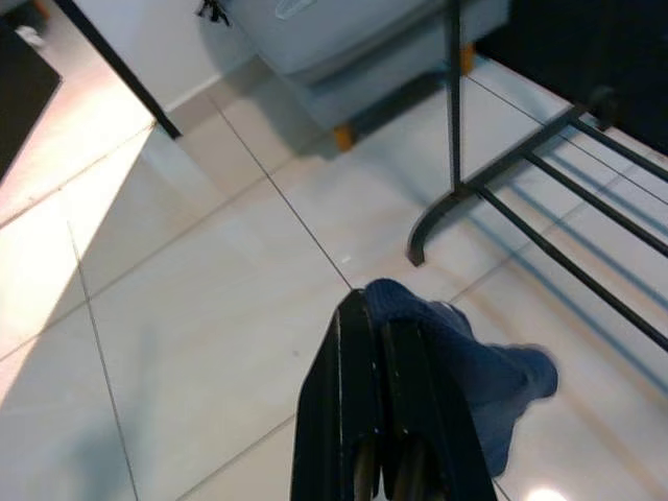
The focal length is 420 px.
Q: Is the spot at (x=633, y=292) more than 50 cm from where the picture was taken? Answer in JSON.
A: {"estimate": true}
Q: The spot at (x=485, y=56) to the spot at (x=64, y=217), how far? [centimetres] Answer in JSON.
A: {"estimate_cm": 126.5}
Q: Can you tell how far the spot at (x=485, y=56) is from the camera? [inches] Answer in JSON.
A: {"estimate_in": 42.7}
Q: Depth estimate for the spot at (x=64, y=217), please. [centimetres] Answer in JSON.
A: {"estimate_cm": 123.9}
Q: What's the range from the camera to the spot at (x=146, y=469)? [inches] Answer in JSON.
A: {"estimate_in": 31.5}
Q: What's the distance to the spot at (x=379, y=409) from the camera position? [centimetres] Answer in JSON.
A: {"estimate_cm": 7.0}
